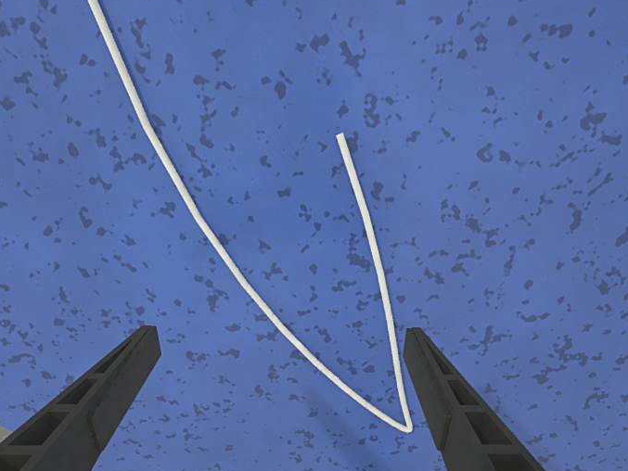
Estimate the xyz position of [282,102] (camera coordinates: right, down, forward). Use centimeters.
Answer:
(-1.4, -6.1, 15.3)

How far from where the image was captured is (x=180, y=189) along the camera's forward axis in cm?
16.5

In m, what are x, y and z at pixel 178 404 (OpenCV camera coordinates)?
(-0.089, 0.111, 0.219)

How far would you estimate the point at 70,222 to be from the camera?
0.176 metres

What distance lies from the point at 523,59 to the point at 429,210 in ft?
0.251

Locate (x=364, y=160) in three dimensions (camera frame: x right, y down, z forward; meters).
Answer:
(0.025, -0.036, 0.162)

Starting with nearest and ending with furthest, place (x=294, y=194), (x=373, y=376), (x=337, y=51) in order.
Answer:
(x=337, y=51) < (x=294, y=194) < (x=373, y=376)

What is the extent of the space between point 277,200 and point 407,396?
0.496 feet

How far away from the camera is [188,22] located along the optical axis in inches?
5.64

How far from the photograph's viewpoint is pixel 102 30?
0.142 m

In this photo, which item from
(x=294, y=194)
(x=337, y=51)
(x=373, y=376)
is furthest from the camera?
(x=373, y=376)

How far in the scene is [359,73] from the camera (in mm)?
149

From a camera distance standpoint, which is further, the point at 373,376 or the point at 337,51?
the point at 373,376

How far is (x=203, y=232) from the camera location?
17.7cm

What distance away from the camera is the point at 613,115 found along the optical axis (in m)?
0.152

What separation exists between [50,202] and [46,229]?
16 millimetres

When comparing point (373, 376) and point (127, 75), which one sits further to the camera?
point (373, 376)

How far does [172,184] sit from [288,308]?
9.2 cm

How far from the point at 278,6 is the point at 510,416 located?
0.272 meters

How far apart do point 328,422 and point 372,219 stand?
5.67 inches

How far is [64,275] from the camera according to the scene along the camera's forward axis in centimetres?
18.7

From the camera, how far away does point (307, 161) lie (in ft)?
0.534
